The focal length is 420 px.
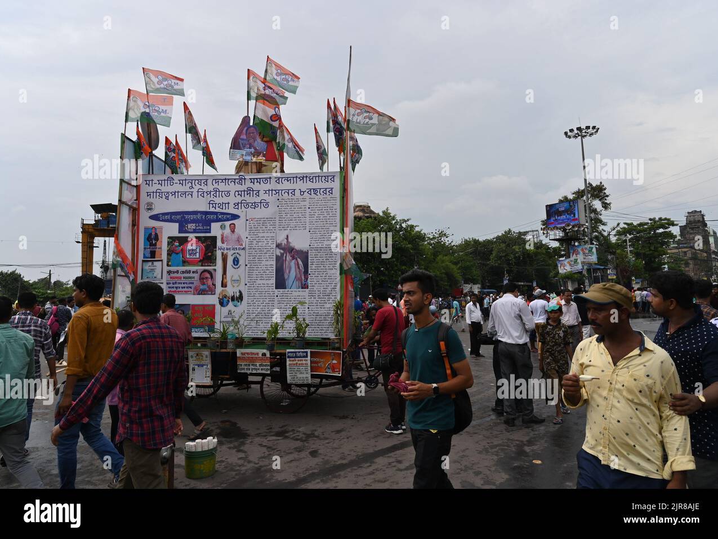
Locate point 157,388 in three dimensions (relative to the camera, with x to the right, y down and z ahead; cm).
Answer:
(-136, 80, 287)

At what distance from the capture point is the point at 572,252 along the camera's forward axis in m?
33.5

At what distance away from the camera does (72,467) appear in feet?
12.2

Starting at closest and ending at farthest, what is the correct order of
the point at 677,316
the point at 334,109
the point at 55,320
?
the point at 677,316 → the point at 334,109 → the point at 55,320

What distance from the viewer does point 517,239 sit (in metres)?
56.5

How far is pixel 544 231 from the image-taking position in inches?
1716

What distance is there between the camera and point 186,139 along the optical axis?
855 centimetres

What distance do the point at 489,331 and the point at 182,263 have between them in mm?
5156

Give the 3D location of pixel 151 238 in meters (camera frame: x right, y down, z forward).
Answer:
(-3.52, -0.53, 7.20)

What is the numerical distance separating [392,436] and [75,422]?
153 inches

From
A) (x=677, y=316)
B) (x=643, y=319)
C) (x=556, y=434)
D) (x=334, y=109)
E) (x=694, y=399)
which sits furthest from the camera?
(x=643, y=319)

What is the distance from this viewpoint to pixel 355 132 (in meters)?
7.44

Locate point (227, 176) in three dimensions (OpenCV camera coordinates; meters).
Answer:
(-2.20, -1.55, 7.09)

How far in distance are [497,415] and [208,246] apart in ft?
17.5

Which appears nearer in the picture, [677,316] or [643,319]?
[677,316]

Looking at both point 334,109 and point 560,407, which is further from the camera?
point 334,109

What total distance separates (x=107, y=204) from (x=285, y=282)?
35.7m

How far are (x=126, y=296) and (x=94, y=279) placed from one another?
135 inches

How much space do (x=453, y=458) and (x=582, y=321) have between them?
5651 mm

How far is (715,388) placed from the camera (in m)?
2.17

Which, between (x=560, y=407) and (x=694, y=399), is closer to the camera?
(x=694, y=399)

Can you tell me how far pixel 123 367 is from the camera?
2736 mm
